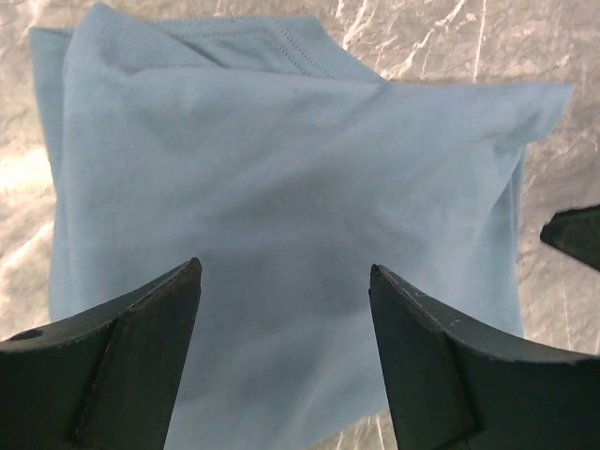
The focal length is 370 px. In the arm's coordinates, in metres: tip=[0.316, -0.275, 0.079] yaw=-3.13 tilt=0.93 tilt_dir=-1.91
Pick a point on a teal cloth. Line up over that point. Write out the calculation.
Teal cloth: pixel (232, 142)
Going straight down, the gripper lands at: (254, 259)
Gap right in the image: about -0.011 m
Gap up in the image: about 0.058 m
Image right, in the arm's axes = (cos(yaw), sin(yaw)) = (cos(-3.13), sin(-3.13)) = (-1.000, -0.012)
Image up, in the arm's axes = (-sin(yaw), cos(yaw)) = (0.012, -1.000)
Move = gap right * image right + gap up * image up = -0.011 * (-1.000, -0.012) + 0.058 * (0.012, -1.000) = (0.012, -0.058) m
New position = tip + move = (0.316, -0.275) + (0.012, -0.058) = (0.328, -0.333) m
Distance to move = sqrt(0.012^2 + (-0.058)^2) = 0.059 m
Already lined up (within 0.02 m)? 0.059 >= 0.02, so no
